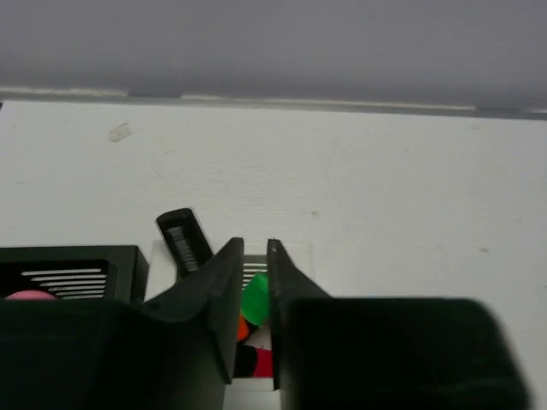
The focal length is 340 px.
Judging by depth only, is the point at column 438, row 294 nearer to the viewer than the point at column 464, row 209? Write 1 for yes and 0 for no.
Answer:
1
Judging by depth only, is the point at column 387, row 142 nearer to the viewer than the point at column 338, row 249? Write 1 for yes and 0 for no.
Answer:
0
Say the depth of the point at column 133, row 34. Answer in metres.
Answer:
0.404 m
